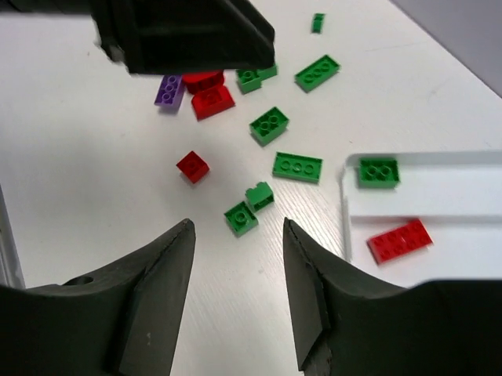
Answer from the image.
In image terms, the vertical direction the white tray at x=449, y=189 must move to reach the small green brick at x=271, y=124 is up.
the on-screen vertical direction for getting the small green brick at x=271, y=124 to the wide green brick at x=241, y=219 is down
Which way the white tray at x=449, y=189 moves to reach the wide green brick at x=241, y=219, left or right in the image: left.
